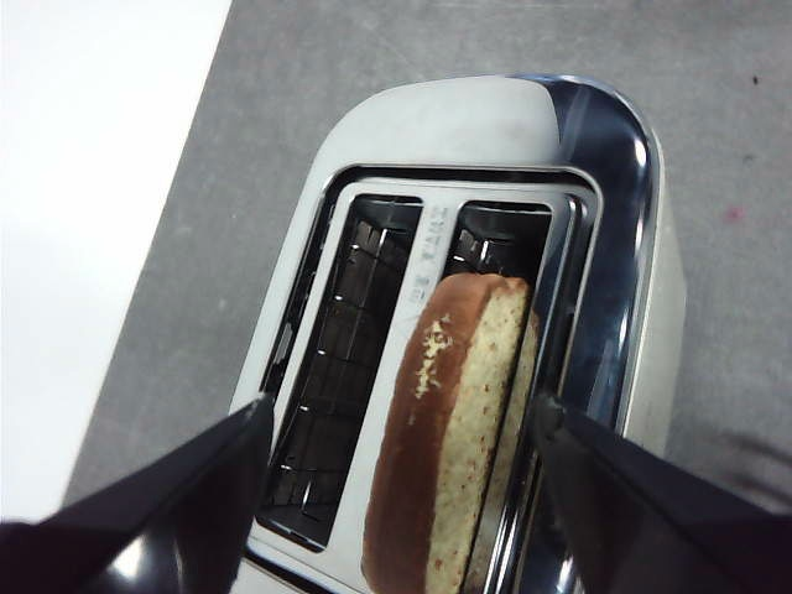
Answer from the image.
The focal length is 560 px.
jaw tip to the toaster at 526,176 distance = 11.5 cm
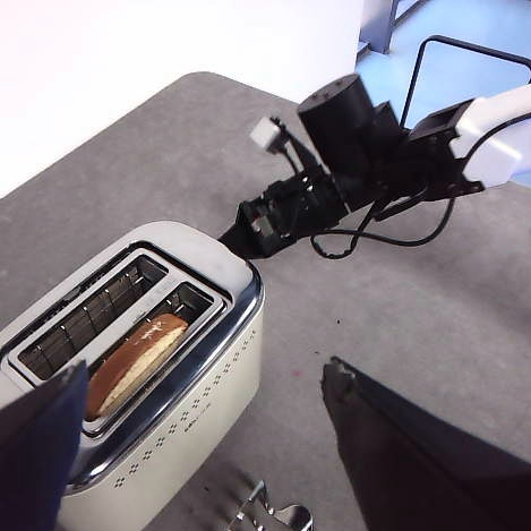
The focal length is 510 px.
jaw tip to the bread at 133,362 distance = 26.7 cm
